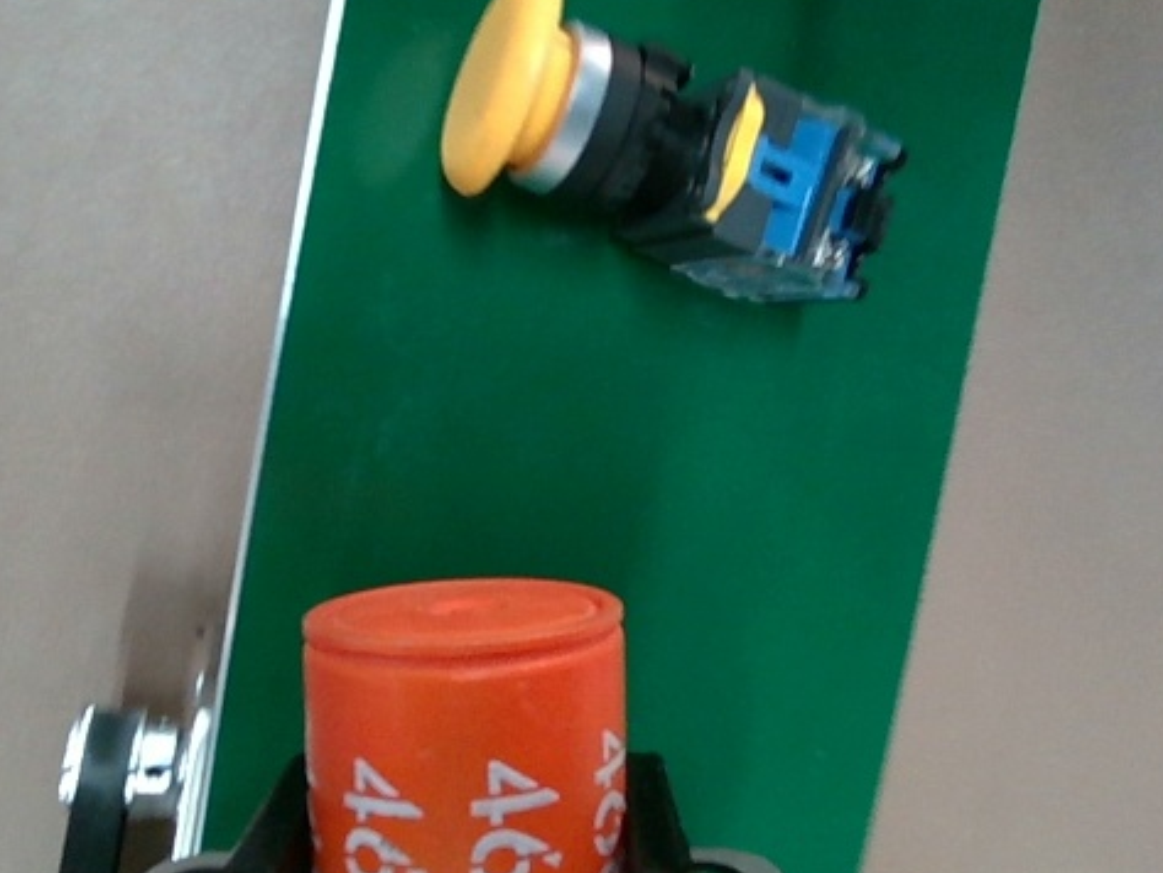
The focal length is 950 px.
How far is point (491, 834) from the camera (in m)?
0.117
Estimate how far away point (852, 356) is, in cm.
20.3
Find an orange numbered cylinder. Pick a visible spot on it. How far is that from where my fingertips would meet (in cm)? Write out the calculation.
Where the fingertips would meet: at (477, 804), depth ~ 16.4 cm
Orange numbered cylinder: at (467, 729), depth ~ 11.6 cm
Ahead = object depth - fingertip depth = 11.6 - 16.4 = -4.8 cm
Right of the fingertips ~ 0.2 cm
Down from the fingertips ~ -2.7 cm
Total distance = sqrt(ahead**2 + right**2 + down**2) = sqrt((-4.8)**2 + 0.2**2 + (-2.7)**2) = 5.5 cm
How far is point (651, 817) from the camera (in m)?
0.135
